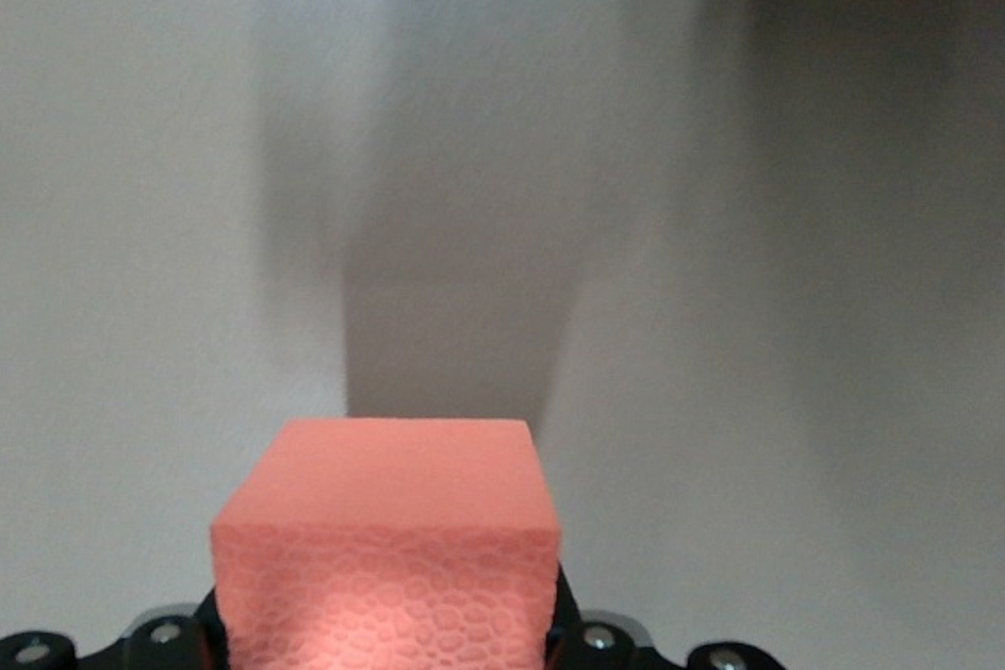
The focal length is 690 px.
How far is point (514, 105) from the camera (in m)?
0.202
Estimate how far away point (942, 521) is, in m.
0.232
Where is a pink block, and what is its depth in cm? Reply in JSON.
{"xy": [389, 548], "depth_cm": 10.6}
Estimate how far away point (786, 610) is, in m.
0.240
